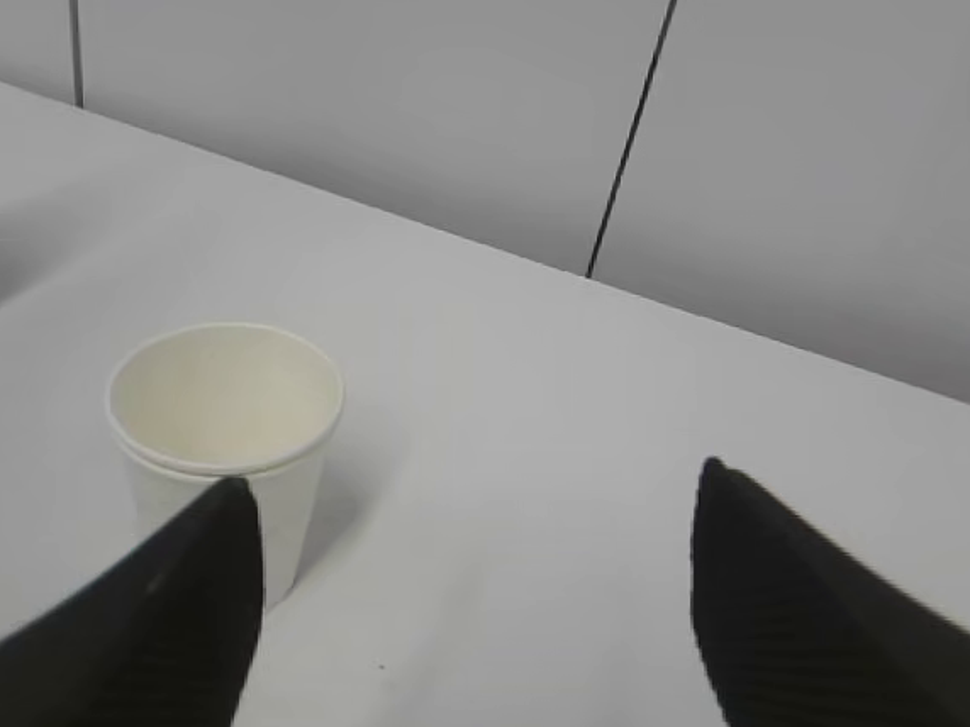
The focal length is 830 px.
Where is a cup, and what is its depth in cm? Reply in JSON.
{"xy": [224, 436], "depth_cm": 30.1}
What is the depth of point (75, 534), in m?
0.32
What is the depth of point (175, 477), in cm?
24.0
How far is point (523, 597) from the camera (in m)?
0.33
